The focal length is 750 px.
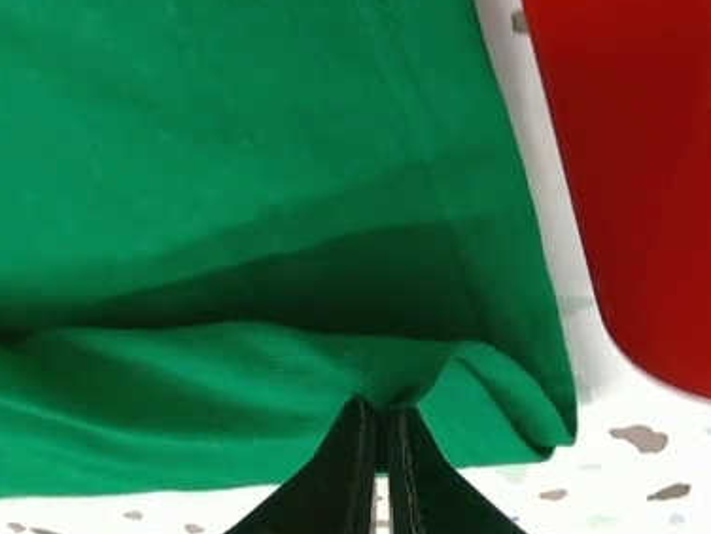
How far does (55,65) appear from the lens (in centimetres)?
14.9

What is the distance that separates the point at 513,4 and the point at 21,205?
0.119m

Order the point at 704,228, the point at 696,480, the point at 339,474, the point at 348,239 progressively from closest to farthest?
1. the point at 704,228
2. the point at 339,474
3. the point at 348,239
4. the point at 696,480

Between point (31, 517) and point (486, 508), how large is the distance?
0.897 feet

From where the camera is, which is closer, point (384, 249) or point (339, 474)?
point (339, 474)

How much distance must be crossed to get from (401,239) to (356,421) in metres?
0.058

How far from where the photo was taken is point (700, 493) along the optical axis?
0.236m

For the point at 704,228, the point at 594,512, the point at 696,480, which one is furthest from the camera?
the point at 594,512

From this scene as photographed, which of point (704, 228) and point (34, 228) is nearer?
point (704, 228)

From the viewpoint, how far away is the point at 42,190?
0.566 feet

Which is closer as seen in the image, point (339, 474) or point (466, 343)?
point (339, 474)

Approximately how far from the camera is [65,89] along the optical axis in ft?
0.501

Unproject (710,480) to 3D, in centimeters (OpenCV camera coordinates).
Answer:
(11.4, 6.9, 23.0)

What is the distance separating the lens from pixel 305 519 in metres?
0.083

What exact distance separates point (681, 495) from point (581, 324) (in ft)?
0.319

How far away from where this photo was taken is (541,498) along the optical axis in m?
0.249

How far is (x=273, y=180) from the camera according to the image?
163 millimetres

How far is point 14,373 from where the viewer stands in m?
0.212

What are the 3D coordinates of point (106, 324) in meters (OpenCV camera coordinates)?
(-0.068, 0.016, 0.205)

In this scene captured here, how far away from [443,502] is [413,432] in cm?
3.0

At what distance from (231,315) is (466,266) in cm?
6.4

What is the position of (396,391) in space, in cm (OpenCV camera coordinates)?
(1.0, 3.1, 18.5)

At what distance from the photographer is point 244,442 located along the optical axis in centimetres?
22.7
